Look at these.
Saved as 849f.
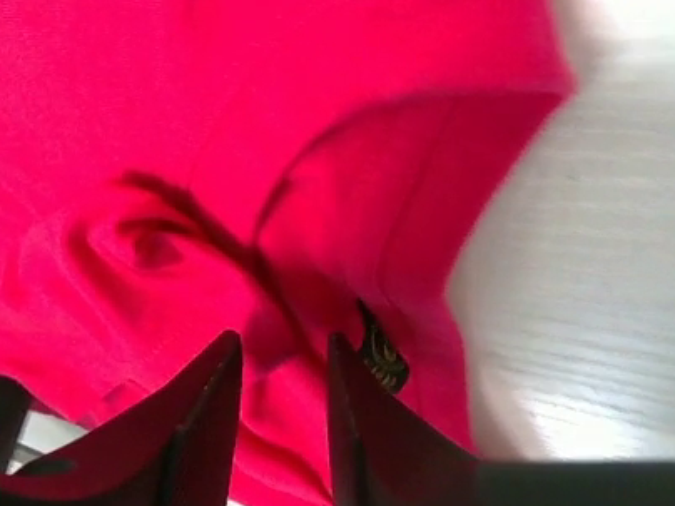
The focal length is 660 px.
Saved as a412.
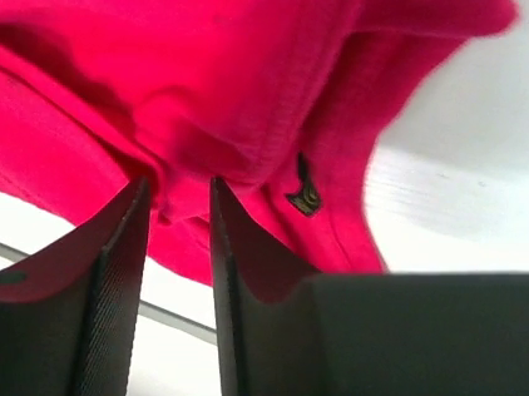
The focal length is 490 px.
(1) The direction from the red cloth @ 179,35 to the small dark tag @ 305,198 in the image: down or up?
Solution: Down.
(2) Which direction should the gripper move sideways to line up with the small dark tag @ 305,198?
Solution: Right.
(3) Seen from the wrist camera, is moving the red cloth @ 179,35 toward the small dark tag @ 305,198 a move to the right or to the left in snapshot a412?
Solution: Right.
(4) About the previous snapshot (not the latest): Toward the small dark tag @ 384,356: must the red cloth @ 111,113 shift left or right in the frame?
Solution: Right.
